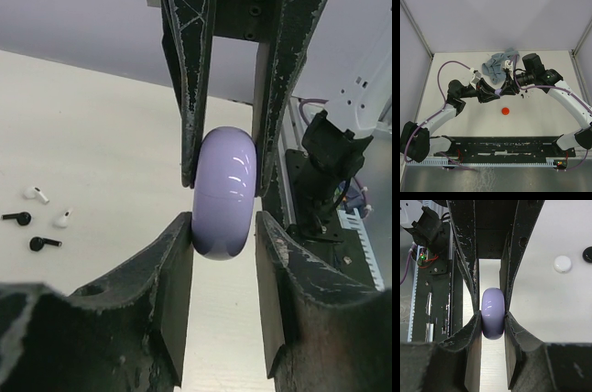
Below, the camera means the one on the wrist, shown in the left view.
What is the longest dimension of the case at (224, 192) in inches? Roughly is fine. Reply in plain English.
around 2 in
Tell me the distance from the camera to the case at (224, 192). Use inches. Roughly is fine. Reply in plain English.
Estimated at 4 in.
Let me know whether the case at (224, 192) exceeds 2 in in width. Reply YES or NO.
NO.
